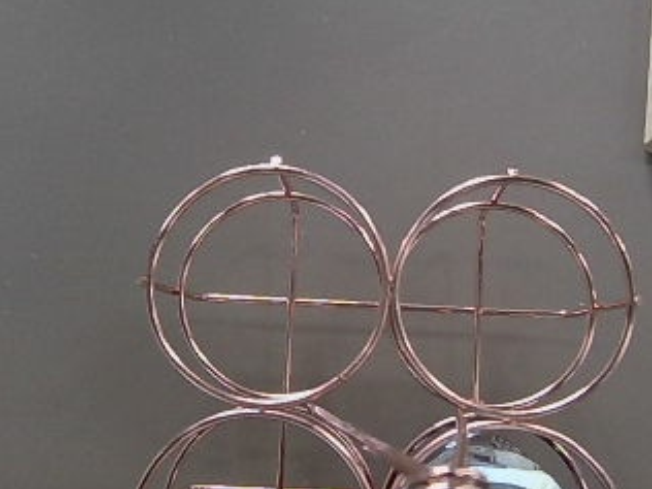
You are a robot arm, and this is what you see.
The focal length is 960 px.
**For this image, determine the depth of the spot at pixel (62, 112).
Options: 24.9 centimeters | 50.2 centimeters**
50.2 centimeters

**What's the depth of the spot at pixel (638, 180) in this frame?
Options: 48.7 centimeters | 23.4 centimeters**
48.7 centimeters

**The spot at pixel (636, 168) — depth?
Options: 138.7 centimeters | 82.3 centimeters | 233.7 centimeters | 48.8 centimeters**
48.8 centimeters

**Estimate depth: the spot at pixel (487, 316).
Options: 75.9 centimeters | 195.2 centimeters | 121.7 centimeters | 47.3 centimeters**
47.3 centimeters

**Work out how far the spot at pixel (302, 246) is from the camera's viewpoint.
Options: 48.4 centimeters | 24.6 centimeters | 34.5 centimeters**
48.4 centimeters

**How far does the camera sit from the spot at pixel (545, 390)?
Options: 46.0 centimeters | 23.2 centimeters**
46.0 centimeters

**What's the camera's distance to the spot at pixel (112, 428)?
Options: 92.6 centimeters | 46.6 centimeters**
46.6 centimeters

